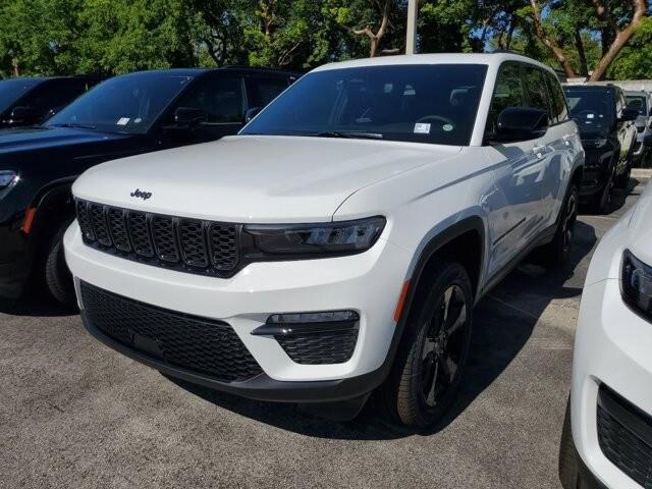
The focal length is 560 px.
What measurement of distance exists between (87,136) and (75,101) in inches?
51.4

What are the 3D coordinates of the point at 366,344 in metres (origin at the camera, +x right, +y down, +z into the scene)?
(0.15, 0.37, 2.04)

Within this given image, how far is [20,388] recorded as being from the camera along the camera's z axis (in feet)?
9.69

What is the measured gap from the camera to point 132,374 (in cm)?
310

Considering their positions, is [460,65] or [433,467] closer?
[433,467]

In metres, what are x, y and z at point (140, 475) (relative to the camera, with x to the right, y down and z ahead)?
(-0.77, 0.95, 2.30)

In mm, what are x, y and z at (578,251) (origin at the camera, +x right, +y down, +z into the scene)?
(2621, 69, 5773)

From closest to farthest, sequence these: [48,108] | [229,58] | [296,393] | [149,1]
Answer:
1. [296,393]
2. [48,108]
3. [149,1]
4. [229,58]

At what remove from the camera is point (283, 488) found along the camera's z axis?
2.23 m

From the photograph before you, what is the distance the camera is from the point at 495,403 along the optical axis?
286 cm

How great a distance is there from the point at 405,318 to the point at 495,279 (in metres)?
1.30

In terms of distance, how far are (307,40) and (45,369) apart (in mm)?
22365

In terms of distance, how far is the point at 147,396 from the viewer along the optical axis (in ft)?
9.45

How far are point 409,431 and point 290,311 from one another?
103 cm

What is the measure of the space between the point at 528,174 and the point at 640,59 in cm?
2407

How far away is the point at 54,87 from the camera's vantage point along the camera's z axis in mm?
7301

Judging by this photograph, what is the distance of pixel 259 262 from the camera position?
2.05m

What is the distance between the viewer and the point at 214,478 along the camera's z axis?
2287 mm

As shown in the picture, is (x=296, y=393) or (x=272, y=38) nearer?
(x=296, y=393)

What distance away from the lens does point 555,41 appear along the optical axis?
827 inches

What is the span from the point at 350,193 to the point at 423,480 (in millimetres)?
1219

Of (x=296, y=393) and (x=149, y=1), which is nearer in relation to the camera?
(x=296, y=393)

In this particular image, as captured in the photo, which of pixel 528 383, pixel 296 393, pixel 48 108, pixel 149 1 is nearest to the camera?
pixel 296 393
